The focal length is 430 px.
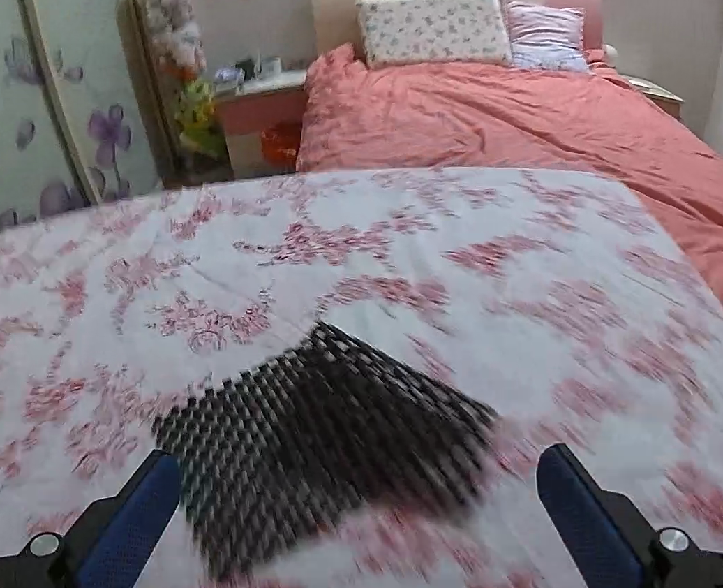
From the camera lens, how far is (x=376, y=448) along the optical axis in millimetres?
150

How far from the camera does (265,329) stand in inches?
7.99

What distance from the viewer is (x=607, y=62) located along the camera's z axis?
1732 millimetres

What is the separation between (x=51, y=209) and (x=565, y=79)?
2.04m

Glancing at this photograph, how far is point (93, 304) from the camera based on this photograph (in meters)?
0.23

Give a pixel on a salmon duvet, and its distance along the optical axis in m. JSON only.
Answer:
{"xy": [571, 154], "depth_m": 0.969}

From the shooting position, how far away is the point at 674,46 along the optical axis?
5.821 feet

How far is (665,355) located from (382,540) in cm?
16.1

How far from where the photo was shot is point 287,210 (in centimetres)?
28.6

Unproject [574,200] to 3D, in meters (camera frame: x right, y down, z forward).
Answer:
(0.154, -0.070, 0.283)

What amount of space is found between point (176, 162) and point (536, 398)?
230.9 cm

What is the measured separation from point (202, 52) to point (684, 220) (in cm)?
201.8

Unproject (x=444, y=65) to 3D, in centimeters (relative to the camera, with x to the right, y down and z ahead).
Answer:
(34.8, -97.2, 162.0)

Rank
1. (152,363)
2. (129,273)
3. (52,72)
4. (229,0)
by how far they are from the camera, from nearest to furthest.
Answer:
(152,363)
(129,273)
(52,72)
(229,0)

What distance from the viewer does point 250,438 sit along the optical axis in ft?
0.52

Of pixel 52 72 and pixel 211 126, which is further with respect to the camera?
pixel 211 126

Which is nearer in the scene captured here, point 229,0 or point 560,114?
point 560,114

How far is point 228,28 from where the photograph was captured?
1748 mm
